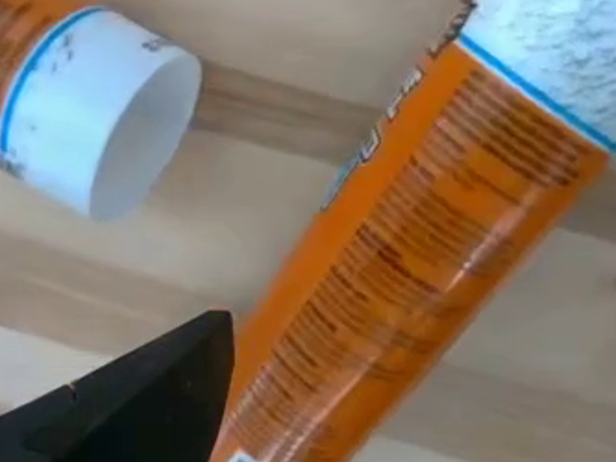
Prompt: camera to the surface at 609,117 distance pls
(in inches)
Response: around 4.3 inches

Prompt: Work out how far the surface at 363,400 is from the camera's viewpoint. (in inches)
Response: around 5.5 inches

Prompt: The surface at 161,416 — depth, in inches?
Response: around 3.2 inches

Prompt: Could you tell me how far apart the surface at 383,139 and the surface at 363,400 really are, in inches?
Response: around 2.4 inches

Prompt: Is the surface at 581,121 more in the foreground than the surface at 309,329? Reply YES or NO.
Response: YES

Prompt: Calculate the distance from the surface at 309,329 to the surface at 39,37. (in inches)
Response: around 3.4 inches

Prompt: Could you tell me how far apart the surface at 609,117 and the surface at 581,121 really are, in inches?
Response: around 0.2 inches

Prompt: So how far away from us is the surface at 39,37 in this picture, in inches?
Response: around 5.3 inches

